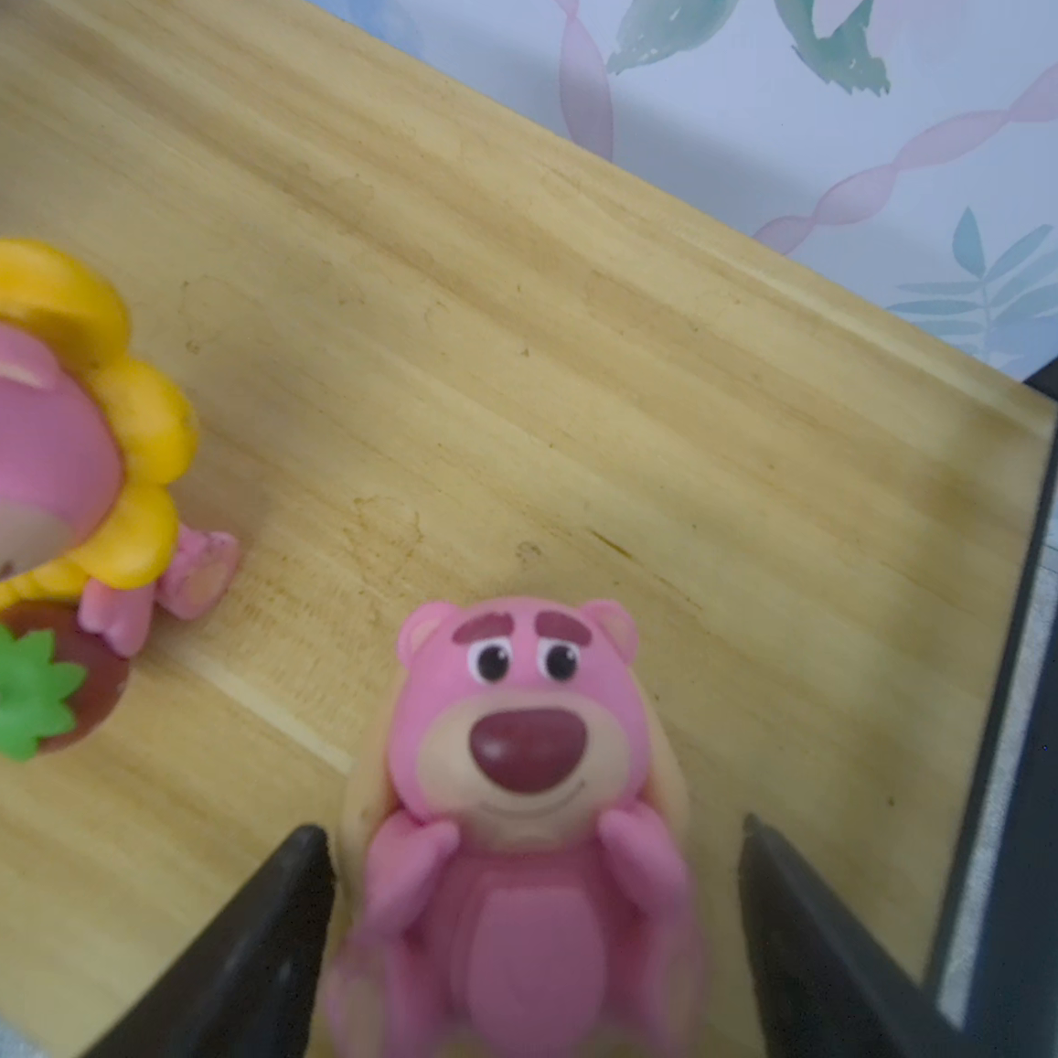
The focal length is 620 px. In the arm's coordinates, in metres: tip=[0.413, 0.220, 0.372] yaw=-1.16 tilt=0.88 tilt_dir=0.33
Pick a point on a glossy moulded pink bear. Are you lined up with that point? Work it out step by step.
Glossy moulded pink bear: at (519, 721)
Spot straight below the gripper: (527, 860)
Offset right in the picture ≈ -0.004 m
Offset up in the picture ≈ 0.017 m
Picture right, in the arm's axes = (cos(yaw), sin(yaw)) = (cos(-1.16), sin(-1.16)) = (0.399, -0.917)
Picture up, in the arm's axes = (-sin(yaw), cos(yaw)) = (0.917, 0.399)
Move = offset right × picture right + offset up × picture up = -0.004 × (0.399, -0.917) + 0.017 × (0.917, 0.399) = (0.014, 0.010) m
Target = tip + move = (0.413, 0.220) + (0.014, 0.010) = (0.427, 0.230) m
Length of the move = √(0.014² + 0.010²) = 0.017 m
Lined up (within 0.02 m)? 0.017 < 0.02, so yes
